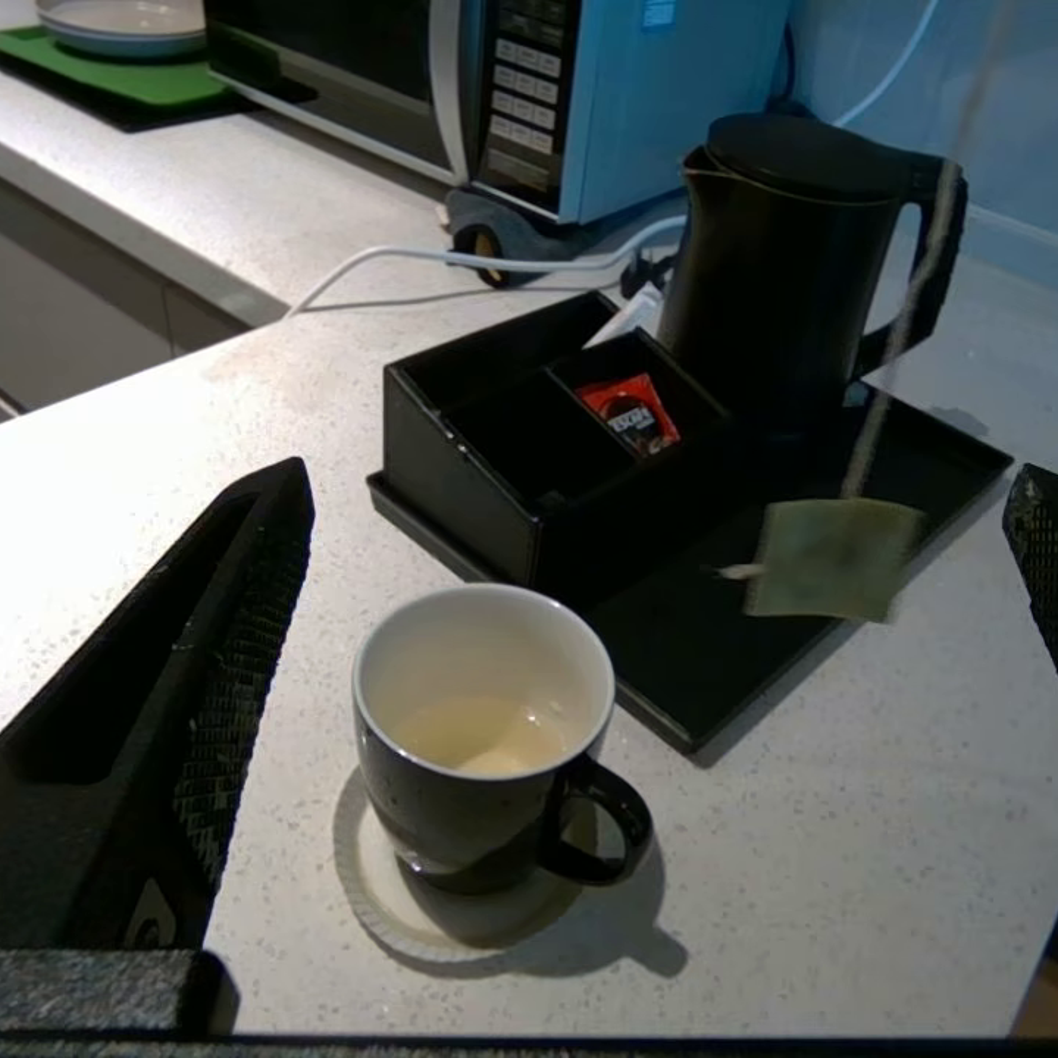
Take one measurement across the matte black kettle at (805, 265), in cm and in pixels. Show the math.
Actual span ≈ 17.2 cm
Edges: (764, 426), (840, 130)
Span in the image = √((840 - 764)² + (426 - 130)²) = 306 px
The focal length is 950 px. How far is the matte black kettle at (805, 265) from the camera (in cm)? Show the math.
Distance from the camera = focal length × actual span / span in the image = 950 × 17.2 / 306 = 53.4 cm
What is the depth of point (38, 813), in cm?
7.5
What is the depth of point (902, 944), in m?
0.38
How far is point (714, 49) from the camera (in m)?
0.83
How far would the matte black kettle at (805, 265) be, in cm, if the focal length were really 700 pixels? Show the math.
Distance from the camera = focal length × actual span / span in the image = 700 × 17.2 / 306 = 39.3 cm
